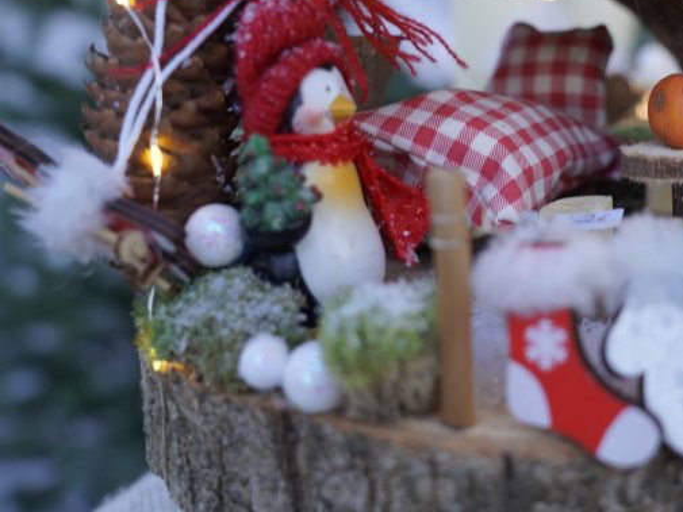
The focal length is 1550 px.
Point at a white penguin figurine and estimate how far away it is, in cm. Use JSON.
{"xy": [338, 200], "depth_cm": 43.0}
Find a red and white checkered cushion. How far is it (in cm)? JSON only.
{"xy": [488, 149], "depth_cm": 49.6}
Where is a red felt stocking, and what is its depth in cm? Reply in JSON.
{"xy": [572, 393], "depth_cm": 37.3}
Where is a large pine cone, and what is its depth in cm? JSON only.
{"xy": [199, 74], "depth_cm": 43.1}
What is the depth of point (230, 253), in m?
0.42
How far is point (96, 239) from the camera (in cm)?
40.4
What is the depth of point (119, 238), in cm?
40.3
